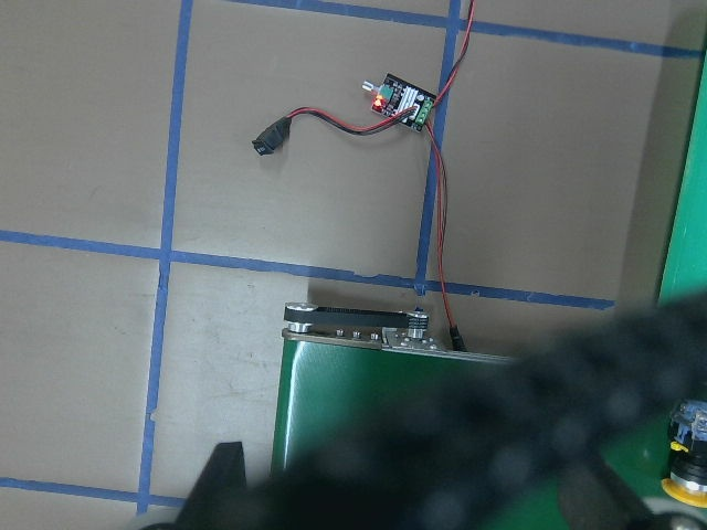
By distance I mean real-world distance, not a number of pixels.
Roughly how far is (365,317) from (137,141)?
0.262 m

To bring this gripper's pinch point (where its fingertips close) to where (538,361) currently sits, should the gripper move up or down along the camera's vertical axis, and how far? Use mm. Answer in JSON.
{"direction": "up", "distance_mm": 28}

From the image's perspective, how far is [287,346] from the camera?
0.411m

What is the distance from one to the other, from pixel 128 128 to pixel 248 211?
0.131 m

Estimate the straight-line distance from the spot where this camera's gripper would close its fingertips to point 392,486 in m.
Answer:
0.037

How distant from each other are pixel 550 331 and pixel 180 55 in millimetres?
424

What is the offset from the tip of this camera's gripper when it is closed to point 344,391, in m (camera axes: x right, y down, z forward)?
(-0.022, 0.043, 0.252)

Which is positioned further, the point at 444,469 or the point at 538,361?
the point at 538,361

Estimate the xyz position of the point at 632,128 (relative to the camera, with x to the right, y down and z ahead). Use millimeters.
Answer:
(253, -127, 469)

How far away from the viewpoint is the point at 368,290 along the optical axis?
47.9 centimetres

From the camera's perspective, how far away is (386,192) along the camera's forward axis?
1.549 ft

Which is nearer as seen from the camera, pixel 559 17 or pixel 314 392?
pixel 314 392

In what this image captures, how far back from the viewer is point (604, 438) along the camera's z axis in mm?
149

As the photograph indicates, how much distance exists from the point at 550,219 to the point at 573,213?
0.022 metres

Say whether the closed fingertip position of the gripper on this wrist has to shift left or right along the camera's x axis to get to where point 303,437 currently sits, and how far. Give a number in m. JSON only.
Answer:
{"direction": "left", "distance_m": 0.056}

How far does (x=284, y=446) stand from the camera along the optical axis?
16.37 inches

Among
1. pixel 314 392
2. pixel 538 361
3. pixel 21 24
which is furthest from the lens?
pixel 21 24

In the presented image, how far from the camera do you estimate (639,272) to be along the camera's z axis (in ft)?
1.575

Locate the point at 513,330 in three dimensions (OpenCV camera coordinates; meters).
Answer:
(0.148, 0.060, 0.483)

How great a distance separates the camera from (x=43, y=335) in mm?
480

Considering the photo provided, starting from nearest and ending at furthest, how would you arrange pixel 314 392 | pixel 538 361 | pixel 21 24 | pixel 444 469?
1. pixel 444 469
2. pixel 538 361
3. pixel 314 392
4. pixel 21 24

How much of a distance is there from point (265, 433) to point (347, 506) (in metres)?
0.394

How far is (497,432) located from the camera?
0.452 feet

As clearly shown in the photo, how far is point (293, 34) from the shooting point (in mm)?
459

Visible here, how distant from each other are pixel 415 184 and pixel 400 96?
80mm

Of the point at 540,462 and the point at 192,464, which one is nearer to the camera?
the point at 540,462

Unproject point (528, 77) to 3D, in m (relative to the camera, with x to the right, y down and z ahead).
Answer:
(0.156, -0.172, 0.464)
